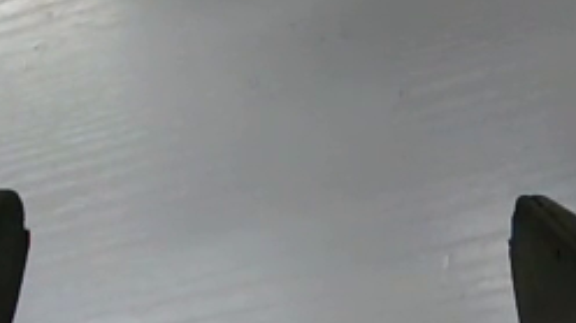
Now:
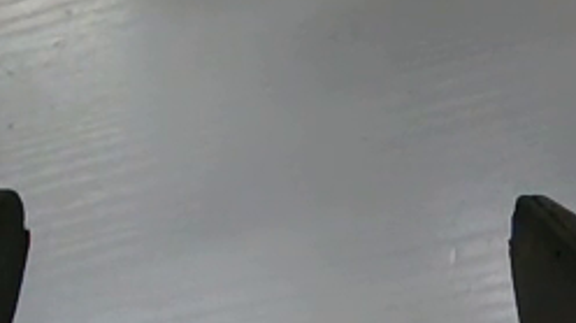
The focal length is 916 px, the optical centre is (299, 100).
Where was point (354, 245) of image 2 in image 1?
[345, 250]
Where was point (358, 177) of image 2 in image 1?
[349, 181]
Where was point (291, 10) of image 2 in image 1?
[278, 10]
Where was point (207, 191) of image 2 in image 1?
[194, 196]
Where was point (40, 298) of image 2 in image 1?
[25, 306]
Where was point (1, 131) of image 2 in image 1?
out of view
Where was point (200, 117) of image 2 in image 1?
[186, 121]
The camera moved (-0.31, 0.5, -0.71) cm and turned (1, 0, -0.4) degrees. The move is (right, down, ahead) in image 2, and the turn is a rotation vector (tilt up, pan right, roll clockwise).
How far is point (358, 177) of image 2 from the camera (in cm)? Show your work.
Match in image 1: (349, 181)
Lens distortion: small
With the camera's turn undone = (349, 181) rotated by (-1, 0, 0.4) degrees = (348, 197)
Parallax in y = 197 − 177 = 20 px
Pixels from centre = 197 − 100 = 97 px
Depth = (focal length × move down − pixels from centre × move ahead) / parallax = (916 × 0.5 − 97 × (-0.71)) / 20 = (458 − (-68.87)) / 20 = 526.87 / 20 = 26.3 cm
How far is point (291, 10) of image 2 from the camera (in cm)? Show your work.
Match in image 1: (278, 10)
Lens distortion: small
With the camera's turn undone = (278, 10) rotated by (-1, 0, 0.4) degrees = (279, 26)
Parallax in y = 26 − 10 = 16 px
Pixels from centre = 26 − 100 = -74 px
Depth = (focal length × move down − pixels from centre × move ahead) / parallax = (916 × 0.5 − (-74) × (-0.71)) / 16 = (458 − 52.54) / 16 = 405.46 / 16 = 25.3 cm
